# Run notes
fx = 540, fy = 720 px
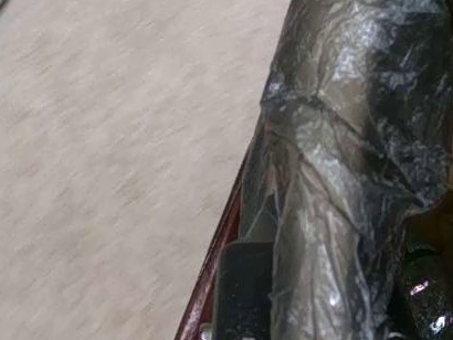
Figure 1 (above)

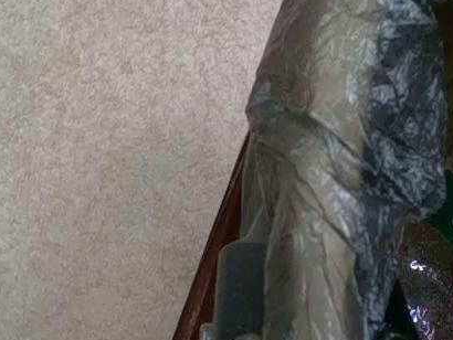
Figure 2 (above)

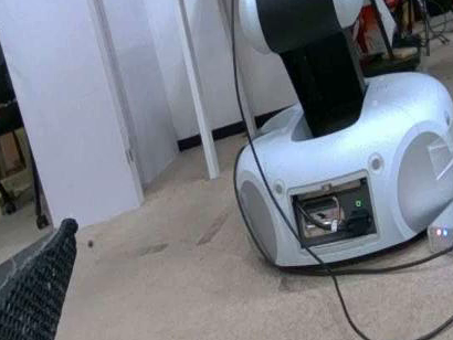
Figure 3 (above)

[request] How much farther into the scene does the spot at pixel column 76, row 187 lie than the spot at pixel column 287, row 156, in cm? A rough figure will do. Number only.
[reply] 94
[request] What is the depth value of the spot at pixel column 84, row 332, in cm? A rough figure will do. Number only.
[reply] 128
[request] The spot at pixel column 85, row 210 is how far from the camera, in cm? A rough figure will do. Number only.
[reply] 205
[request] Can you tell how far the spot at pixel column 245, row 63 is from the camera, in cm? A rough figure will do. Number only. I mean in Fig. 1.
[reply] 56
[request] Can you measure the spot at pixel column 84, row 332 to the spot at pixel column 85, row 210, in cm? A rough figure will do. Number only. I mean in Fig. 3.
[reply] 81
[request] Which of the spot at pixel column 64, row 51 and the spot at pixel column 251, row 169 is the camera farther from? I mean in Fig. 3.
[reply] spot at pixel column 64, row 51
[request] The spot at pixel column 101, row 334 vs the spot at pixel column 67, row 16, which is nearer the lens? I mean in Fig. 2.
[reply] spot at pixel column 101, row 334
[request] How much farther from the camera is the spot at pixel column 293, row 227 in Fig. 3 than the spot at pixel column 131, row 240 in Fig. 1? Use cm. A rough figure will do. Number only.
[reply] 62
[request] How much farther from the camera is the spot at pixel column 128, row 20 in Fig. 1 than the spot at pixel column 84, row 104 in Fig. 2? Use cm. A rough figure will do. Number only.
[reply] 22
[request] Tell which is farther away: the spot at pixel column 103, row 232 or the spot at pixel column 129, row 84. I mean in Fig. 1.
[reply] spot at pixel column 129, row 84
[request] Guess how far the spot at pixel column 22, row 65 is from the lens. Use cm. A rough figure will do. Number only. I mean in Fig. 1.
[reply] 62
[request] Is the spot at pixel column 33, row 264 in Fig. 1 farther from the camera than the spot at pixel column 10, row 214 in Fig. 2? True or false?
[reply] True.
